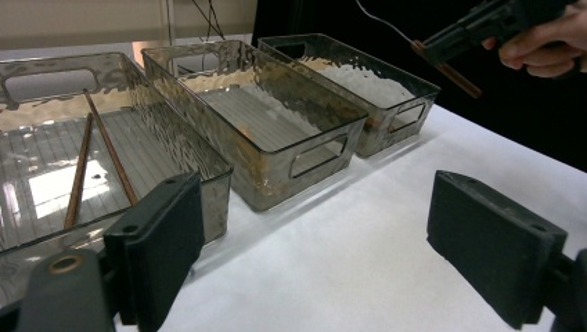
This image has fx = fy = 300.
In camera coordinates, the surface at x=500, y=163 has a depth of 44.9 centimetres.
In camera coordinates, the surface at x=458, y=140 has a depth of 48.7 centimetres.
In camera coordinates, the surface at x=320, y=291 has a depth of 24.5 centimetres.
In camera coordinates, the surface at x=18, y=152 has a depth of 30.9 centimetres.
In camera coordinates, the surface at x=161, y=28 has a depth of 134.4 centimetres.
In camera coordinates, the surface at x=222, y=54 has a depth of 46.5 centimetres.
